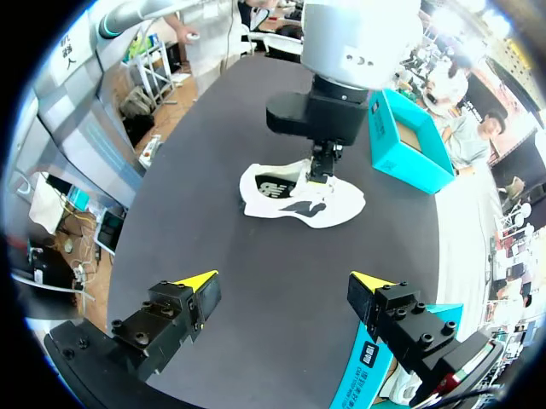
Question: Tell me if the shoe @ [303, 203] is farther away than point [245, 69]. Return a boolean.
Answer: false

Question: Is point [257, 70] less than 140 centimeters from the camera? Return a boolean.
Answer: true

Question: How far into the scene is point [142, 187], counting from the camera?
Answer: about 37.5 centimeters

Question: How far is point [155, 124] from the shoe @ [303, 203]?
Answer: about 188.9 centimeters

Question: What's the distance to point [203, 169] from the camera position?
Answer: about 42.1 centimeters

